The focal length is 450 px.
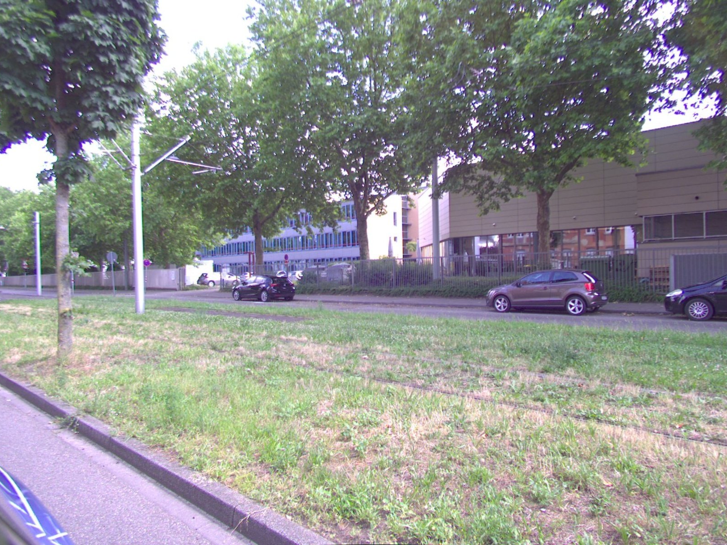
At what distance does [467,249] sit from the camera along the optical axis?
3699cm

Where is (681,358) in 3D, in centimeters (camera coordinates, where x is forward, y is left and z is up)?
(563, -405, -107)

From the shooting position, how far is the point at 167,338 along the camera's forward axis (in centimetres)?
996

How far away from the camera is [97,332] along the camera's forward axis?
1184 cm

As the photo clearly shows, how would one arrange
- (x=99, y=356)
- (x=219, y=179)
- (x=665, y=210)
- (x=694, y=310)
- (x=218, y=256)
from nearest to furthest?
(x=99, y=356) < (x=694, y=310) < (x=665, y=210) < (x=219, y=179) < (x=218, y=256)

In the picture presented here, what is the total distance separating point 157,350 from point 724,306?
13.4m

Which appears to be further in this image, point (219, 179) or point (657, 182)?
point (219, 179)

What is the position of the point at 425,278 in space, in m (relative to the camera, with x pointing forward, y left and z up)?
(23.91, -3.29, -0.32)

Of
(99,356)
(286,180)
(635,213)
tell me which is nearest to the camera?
(99,356)

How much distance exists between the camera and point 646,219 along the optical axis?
74.6 feet

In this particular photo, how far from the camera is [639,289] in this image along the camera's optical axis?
16420 mm

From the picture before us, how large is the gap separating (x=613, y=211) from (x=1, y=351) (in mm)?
25572

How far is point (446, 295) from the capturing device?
71.7 feet

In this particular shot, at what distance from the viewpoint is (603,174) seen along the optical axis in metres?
24.1

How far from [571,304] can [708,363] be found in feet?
26.7

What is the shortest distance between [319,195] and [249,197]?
238 inches

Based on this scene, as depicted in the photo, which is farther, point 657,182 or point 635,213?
point 635,213

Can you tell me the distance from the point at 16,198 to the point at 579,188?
90183 mm

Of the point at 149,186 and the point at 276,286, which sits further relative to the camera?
the point at 149,186

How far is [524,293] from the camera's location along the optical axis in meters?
14.9

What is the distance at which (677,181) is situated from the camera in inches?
714

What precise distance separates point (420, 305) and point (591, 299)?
25.6ft

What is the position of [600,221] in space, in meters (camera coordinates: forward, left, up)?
(24.19, -12.89, 2.69)
